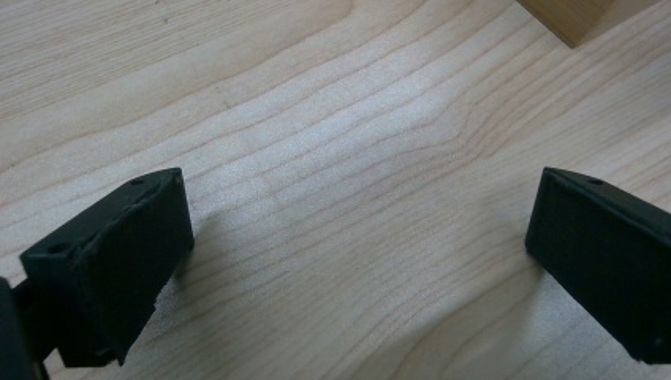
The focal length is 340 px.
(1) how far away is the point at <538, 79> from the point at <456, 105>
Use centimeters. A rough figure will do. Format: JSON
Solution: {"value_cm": 3}
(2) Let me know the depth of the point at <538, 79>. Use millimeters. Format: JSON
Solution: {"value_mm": 120}
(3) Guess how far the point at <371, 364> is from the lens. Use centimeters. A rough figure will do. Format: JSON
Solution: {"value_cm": 9}
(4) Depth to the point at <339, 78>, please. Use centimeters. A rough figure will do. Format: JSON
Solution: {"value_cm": 12}
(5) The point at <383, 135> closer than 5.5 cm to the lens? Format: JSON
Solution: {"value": false}
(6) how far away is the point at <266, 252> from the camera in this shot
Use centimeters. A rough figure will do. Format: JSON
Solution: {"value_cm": 10}
